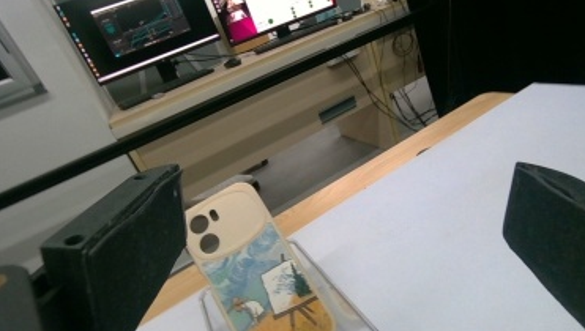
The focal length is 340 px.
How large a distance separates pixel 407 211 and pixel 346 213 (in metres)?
0.083

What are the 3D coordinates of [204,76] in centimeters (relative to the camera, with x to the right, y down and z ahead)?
(-40.2, -41.0, 157.4)

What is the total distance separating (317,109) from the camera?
5.326 ft

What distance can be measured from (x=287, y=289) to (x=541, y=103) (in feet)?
1.672

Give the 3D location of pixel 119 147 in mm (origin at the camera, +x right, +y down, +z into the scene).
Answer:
(-511, -54, 1028)

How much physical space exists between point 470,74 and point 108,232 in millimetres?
1686

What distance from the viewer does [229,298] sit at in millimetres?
301

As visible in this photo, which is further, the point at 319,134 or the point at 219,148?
the point at 319,134

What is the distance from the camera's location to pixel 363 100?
5.613 feet

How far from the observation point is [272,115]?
1.541 m

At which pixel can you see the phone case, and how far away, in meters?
(259, 281), 0.307 meters

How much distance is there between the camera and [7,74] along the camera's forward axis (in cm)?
111.1

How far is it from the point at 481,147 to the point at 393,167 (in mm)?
138

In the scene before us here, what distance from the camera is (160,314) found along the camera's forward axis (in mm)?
420

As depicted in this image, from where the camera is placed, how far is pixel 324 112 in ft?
5.400

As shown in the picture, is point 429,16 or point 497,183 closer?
point 497,183

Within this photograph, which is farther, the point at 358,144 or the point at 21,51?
the point at 358,144

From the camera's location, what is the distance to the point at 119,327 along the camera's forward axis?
0.215ft

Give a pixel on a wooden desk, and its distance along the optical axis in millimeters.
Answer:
(287, 115), 1575 millimeters
